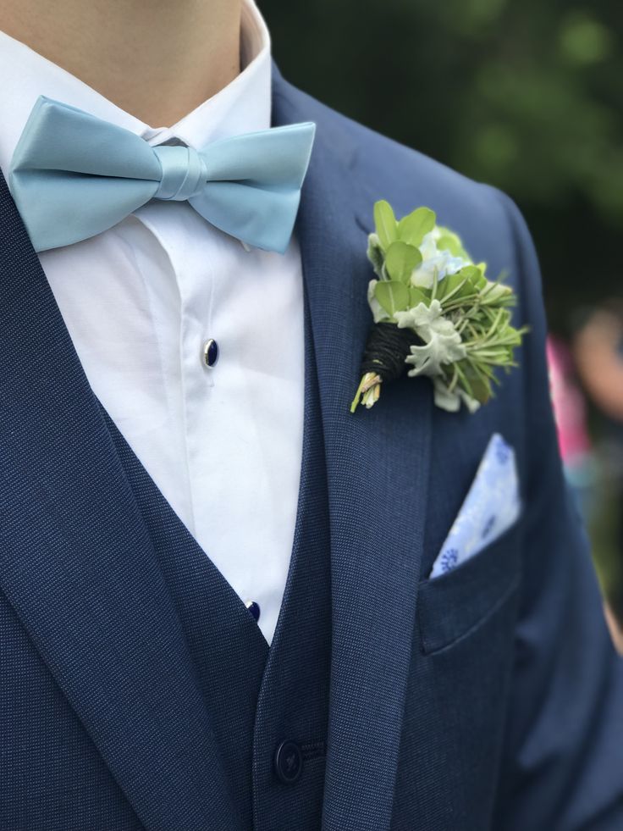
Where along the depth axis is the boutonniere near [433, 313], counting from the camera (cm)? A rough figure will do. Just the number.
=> 65
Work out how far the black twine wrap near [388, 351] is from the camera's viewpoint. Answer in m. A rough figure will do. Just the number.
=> 0.64
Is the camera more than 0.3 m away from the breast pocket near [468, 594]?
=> Yes.
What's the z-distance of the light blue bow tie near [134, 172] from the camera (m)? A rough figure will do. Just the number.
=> 0.58
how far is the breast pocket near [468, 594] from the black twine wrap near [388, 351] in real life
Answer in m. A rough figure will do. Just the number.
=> 0.10
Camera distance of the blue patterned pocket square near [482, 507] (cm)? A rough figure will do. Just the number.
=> 67
